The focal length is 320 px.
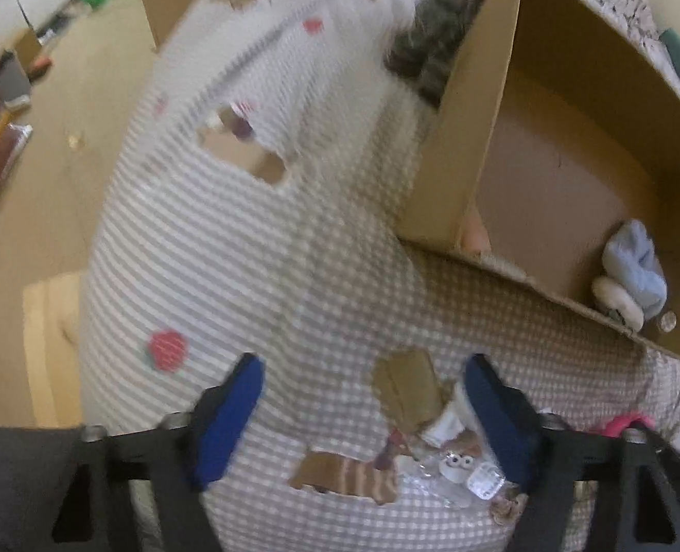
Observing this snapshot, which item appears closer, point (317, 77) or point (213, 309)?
point (213, 309)

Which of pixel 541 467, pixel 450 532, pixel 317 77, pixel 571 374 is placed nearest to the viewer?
pixel 541 467

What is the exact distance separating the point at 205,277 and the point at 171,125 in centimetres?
12.2

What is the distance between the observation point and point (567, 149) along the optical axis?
0.658ft

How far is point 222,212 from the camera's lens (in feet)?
0.592

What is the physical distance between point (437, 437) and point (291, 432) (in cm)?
8.4

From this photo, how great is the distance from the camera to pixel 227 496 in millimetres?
132

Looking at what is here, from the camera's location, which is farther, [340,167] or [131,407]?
[340,167]

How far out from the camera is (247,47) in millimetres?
211

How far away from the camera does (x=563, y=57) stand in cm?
14.8

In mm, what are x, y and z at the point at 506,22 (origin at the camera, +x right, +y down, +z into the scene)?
(79, -125, 102)

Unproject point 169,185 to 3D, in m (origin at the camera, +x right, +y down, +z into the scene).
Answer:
(-0.112, -0.058, 0.180)

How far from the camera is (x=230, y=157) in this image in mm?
189

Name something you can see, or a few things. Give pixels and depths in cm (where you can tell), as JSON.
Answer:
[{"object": "tan floor", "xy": [58, 126]}, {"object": "bedspread", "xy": [212, 250], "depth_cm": 17.6}, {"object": "box", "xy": [470, 137], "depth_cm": 12.0}]

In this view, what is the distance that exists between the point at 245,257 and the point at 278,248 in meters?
0.020

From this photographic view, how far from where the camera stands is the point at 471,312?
0.180m

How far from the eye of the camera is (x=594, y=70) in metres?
0.140

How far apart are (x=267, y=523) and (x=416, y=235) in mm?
176
